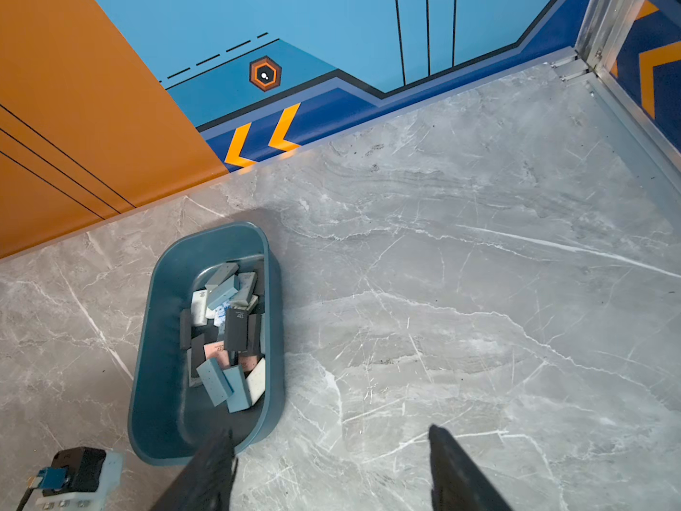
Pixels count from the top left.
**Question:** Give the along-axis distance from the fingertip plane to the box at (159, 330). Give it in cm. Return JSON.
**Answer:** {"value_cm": 25.7}

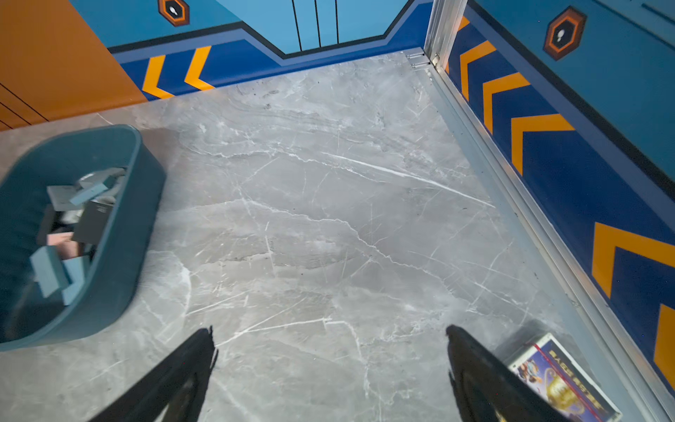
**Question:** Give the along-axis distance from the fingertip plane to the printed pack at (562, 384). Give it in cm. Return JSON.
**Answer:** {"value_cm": 4.7}

